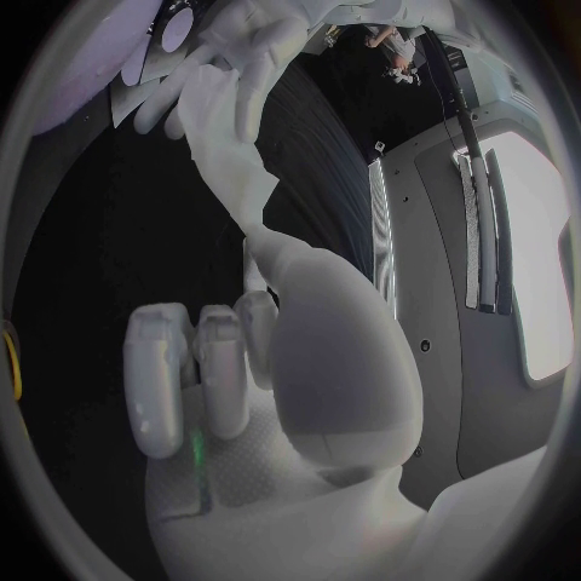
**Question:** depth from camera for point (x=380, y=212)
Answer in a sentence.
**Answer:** The picture puts point (x=380, y=212) at a depth of 174.2 cm.

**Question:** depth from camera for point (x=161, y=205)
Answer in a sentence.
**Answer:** The picture puts point (x=161, y=205) at a depth of 43.3 cm.

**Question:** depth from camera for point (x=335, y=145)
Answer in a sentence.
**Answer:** The picture puts point (x=335, y=145) at a depth of 141.6 cm.

